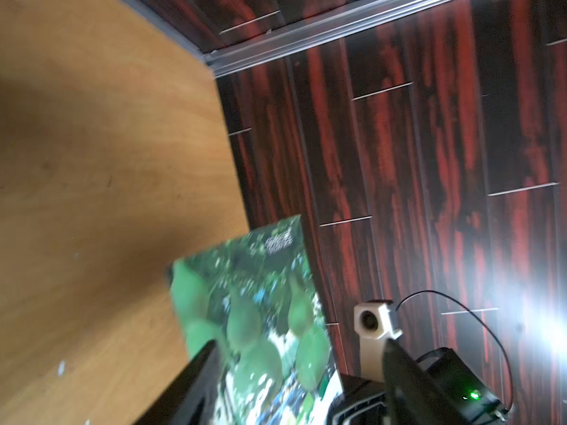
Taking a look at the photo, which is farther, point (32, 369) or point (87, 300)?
point (87, 300)

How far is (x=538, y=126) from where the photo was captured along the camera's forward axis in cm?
40.8

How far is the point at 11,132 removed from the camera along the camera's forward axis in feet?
0.558

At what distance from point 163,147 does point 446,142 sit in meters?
0.490

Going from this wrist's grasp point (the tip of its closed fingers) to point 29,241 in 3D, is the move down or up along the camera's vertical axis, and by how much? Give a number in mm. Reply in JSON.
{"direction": "up", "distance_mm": 33}

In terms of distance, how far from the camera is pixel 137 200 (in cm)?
25.7

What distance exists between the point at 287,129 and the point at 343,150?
128 millimetres

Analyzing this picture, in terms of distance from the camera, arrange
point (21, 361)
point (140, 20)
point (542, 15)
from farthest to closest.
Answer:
point (542, 15) > point (140, 20) > point (21, 361)

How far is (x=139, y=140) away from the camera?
275mm

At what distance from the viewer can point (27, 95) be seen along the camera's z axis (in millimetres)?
183

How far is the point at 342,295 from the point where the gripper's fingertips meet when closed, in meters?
0.489

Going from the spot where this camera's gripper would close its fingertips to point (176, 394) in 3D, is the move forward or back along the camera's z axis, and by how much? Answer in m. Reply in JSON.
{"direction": "back", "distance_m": 0.026}

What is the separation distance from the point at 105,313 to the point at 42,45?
0.680 ft

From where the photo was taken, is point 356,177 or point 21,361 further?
point 356,177

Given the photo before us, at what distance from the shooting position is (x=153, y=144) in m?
0.294

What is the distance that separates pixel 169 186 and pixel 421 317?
1.804 feet

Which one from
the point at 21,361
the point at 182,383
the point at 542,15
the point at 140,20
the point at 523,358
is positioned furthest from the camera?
the point at 523,358

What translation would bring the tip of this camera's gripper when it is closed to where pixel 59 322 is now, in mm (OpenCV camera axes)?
(-161, 21, 79)

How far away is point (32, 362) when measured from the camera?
15.7 centimetres

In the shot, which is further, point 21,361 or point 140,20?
point 140,20

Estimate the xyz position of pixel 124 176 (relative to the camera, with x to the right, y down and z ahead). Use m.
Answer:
(-0.159, -0.033, 0.247)

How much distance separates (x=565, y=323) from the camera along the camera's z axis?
443mm

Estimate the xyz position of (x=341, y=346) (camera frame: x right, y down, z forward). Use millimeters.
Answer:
(142, 303, 567)

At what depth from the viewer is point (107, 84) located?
25.0 cm

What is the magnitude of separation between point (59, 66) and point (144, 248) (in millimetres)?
161

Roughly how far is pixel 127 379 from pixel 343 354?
1.617ft

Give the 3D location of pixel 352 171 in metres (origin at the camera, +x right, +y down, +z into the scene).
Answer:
(0.148, -0.080, 0.501)
